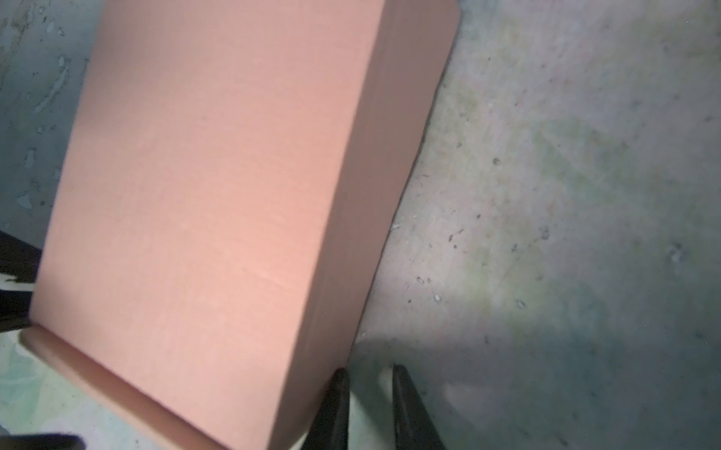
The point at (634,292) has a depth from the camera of 8.2 centimetres.
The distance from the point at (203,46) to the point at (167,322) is 8.0 centimetres.
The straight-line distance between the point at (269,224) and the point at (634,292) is 11.5 centimetres.
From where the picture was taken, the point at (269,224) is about 6.9 centimetres away.
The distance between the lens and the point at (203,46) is 7.8 centimetres.
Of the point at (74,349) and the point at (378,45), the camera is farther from the point at (74,349).
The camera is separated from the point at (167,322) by 7.8 centimetres.
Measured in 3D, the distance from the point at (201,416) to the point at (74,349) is 6.1 centimetres.
